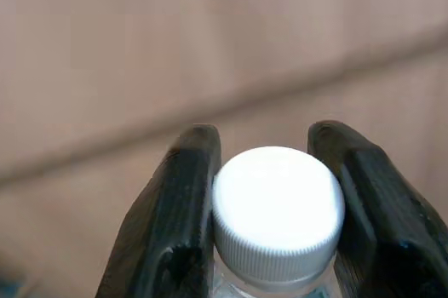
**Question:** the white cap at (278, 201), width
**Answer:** 2.5 centimeters

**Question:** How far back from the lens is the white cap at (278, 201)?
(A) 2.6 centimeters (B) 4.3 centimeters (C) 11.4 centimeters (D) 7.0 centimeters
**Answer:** D

